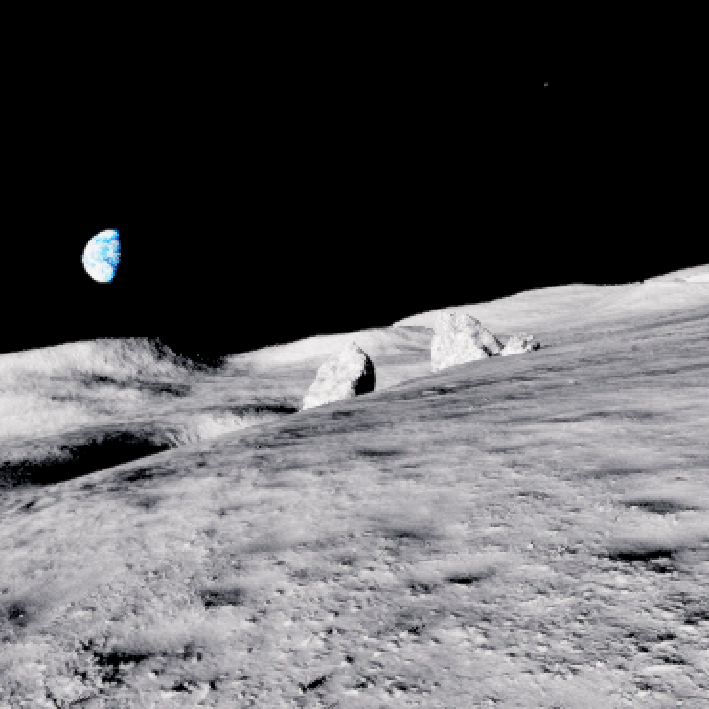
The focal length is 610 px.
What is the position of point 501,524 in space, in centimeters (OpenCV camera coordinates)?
(142, 164, 626)

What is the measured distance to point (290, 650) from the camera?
4622 mm

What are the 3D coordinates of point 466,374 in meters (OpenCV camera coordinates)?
(4.84, 0.83, 27.30)

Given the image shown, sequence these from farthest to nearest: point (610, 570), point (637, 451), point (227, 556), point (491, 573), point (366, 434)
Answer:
1. point (366, 434)
2. point (637, 451)
3. point (227, 556)
4. point (491, 573)
5. point (610, 570)

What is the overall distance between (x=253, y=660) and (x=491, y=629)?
5.55 ft

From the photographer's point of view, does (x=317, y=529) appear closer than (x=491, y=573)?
No

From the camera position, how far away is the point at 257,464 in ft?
40.1

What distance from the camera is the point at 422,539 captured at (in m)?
6.29

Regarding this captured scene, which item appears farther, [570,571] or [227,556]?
[227,556]

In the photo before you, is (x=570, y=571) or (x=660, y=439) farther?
(x=660, y=439)

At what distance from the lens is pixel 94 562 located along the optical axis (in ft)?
25.8

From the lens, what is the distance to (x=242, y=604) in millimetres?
5606

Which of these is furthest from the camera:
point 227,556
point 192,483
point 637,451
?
point 192,483

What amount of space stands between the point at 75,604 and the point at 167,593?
1.06m

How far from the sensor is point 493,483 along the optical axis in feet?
24.9

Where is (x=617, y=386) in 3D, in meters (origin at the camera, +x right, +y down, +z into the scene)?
(5.25, 0.60, 12.65)

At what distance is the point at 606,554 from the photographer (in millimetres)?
5145

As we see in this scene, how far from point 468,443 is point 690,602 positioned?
5.85 meters

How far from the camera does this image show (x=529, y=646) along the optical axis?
13.5ft

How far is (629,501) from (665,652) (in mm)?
2552

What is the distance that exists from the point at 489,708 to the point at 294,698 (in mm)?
1211

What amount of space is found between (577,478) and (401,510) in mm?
2012

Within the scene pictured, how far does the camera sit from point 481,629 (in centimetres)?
442
